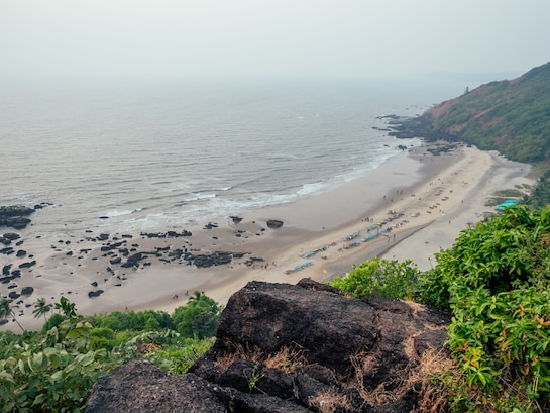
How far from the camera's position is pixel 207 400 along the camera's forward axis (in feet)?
18.2

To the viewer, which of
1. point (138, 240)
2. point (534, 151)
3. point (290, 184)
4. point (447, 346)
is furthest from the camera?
point (534, 151)

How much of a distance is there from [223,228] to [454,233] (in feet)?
88.7

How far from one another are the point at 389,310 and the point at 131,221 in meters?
46.8

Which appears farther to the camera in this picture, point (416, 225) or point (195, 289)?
point (416, 225)

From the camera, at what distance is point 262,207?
56.3 meters

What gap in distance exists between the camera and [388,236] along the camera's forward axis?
4699 centimetres

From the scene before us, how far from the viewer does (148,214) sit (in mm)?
52987

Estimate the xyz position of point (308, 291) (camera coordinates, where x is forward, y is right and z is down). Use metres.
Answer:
(9.12, 0.75, 1.91)

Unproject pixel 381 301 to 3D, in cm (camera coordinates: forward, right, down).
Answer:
(908, 241, 214)

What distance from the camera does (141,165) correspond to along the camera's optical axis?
70173 millimetres

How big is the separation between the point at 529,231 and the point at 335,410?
5.37 m

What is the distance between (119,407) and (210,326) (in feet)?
81.9

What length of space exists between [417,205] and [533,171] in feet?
98.5

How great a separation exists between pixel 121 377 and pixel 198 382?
108 centimetres

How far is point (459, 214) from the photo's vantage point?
5210cm

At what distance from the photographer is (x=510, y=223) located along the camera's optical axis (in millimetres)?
8715

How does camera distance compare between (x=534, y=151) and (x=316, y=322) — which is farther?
(x=534, y=151)

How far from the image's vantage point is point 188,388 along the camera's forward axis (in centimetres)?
569

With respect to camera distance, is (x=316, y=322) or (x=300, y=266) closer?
(x=316, y=322)

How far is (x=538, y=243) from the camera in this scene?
293 inches

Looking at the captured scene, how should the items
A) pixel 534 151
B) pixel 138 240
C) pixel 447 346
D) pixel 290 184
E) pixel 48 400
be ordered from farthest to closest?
pixel 534 151 > pixel 290 184 > pixel 138 240 > pixel 447 346 > pixel 48 400

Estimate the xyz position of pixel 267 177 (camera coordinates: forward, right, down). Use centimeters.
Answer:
(6828, -118, -491)
